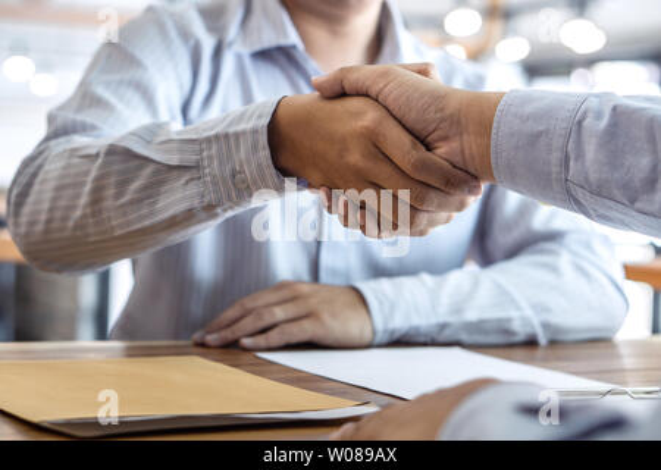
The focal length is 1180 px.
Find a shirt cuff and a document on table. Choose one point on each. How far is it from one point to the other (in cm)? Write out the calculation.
Shirt cuff: at (535, 143), depth ≈ 89.7 cm
Document on table: at (417, 367), depth ≈ 97.6 cm
Difference across the image ≈ 19.8 cm
Depth difference = 97.6 - 89.7 = 7.9 cm
Straight-line distance = √(difference across the image² + depth difference²) = √(19.8² + 7.9²) = 21.3 cm
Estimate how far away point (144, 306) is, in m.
1.29
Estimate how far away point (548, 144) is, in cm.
89.1
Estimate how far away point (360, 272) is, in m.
1.32
